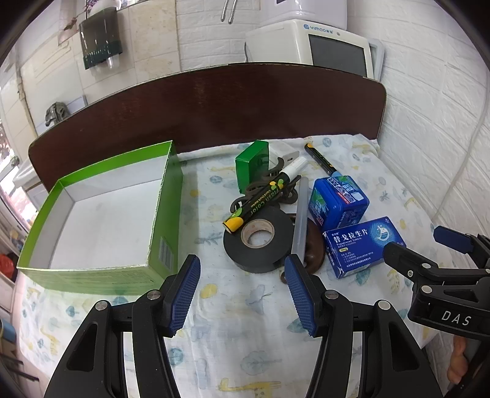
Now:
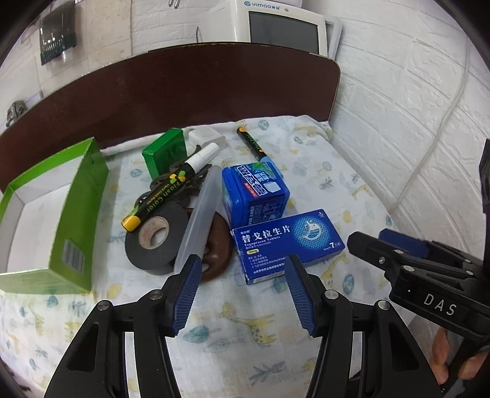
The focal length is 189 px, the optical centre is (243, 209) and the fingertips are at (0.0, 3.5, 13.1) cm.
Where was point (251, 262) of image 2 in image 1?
[344, 258]
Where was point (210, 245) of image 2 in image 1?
[307, 246]
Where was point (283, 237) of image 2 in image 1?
[364, 238]
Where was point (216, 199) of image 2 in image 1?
[307, 206]
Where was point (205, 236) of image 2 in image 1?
[305, 237]
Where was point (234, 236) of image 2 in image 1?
[327, 237]
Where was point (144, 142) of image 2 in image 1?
[221, 151]
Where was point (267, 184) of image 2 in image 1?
[353, 194]
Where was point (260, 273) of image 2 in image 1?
[351, 267]
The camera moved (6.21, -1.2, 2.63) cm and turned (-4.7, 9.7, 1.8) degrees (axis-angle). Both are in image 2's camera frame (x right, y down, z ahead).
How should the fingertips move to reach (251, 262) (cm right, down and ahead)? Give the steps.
Match in image 1: (344, 258)
Lens distortion: too large to triangulate
Depth ≈ 14.8 cm
Right of the camera = (x - centre x) × depth / focal length = (251 - 243) × 14.8 / 189 = 0.6 cm
Down from the camera = (y - centre y) × depth / focal length = (262 - 209) × 14.8 / 189 = 4.2 cm
From the fingertips = (right, down, depth) - fingertips = (0.6, 4.2, 14.8) - (0.0, 3.5, 13.1) = (0.6, 0.7, 1.7) cm
Between the fingers? maybe
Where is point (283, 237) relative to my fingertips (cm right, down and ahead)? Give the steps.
Match in image 1: (364, 238)
Lens distortion: too large to triangulate
Depth ≈ 16.4 cm
Right of the camera = (x - centre x) × depth / focal length = (283 - 243) × 16.4 / 189 = 3.5 cm
Down from the camera = (y - centre y) × depth / focal length = (237 - 209) × 16.4 / 189 = 2.4 cm
From the fingertips = (right, down, depth) - fingertips = (3.5, 2.4, 16.4) - (0.0, 3.5, 13.1) = (3.5, -1.1, 3.3) cm
Between the fingers? no
